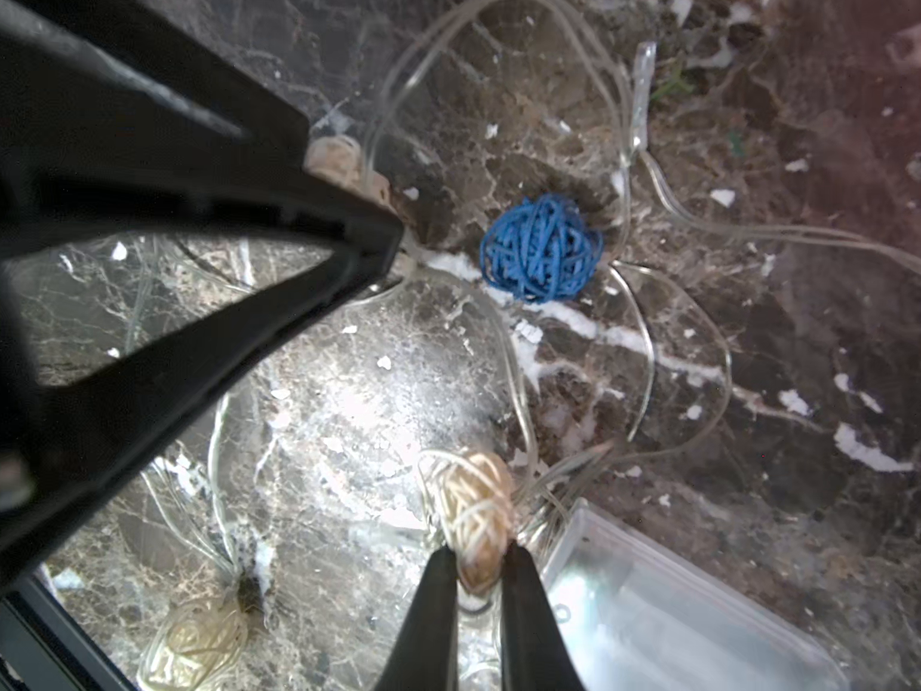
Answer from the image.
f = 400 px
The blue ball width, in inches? Around 1.2 inches
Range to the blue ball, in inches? Around 4.2 inches
